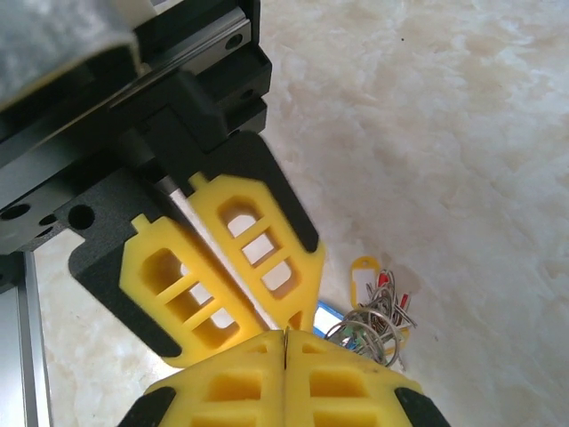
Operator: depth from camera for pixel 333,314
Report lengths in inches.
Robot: That's 10.3 inches.
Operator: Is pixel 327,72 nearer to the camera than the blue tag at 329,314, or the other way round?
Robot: The nearer one is the blue tag at 329,314.
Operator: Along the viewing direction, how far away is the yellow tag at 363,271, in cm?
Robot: Somewhere near 27.3 centimeters.
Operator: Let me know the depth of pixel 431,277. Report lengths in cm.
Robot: Depth: 26.2 centimeters.
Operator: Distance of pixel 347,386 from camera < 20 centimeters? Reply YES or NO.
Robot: YES
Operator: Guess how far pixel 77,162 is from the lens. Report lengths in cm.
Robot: Looks like 8.6 centimeters.
